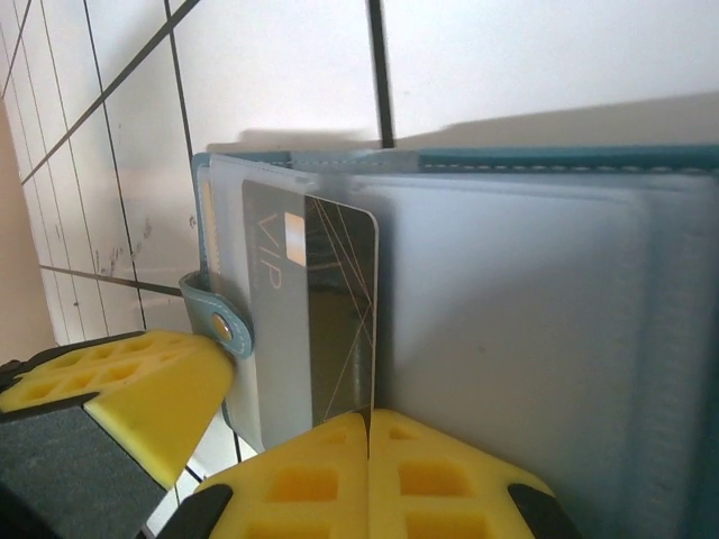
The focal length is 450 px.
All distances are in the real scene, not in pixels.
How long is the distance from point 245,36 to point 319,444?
10.9 cm

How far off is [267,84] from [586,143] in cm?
8.6

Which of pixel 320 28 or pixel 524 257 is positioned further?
pixel 320 28

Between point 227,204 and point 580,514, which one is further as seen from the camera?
point 227,204

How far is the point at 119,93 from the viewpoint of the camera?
0.686 ft

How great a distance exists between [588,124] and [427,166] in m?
0.026

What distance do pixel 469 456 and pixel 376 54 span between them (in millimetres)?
77

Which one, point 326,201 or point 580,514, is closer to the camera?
point 580,514

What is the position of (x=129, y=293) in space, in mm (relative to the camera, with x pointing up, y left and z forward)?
(-11, 135, 259)

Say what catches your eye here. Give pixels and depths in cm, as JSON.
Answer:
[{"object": "VIP card", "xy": [326, 326], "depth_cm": 9.6}]

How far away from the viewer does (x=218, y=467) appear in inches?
8.03

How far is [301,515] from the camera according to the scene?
58mm

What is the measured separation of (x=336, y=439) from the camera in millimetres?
79

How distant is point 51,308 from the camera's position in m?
0.539

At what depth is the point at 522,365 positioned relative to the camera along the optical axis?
0.211 ft

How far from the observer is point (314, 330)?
0.328 ft

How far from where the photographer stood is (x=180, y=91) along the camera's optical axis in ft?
0.522

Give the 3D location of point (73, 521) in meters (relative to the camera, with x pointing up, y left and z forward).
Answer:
(-0.069, 0.080, 0.123)
